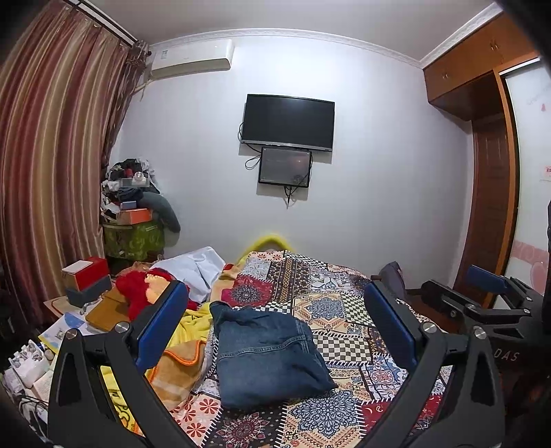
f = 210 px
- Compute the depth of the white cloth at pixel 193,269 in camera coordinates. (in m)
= 1.020
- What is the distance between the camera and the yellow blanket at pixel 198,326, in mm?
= 543
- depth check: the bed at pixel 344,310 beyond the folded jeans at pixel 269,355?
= Yes
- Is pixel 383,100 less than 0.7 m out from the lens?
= No
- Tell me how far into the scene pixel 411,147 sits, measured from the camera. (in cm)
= 160.9
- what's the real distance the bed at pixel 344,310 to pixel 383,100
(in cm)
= 187.2
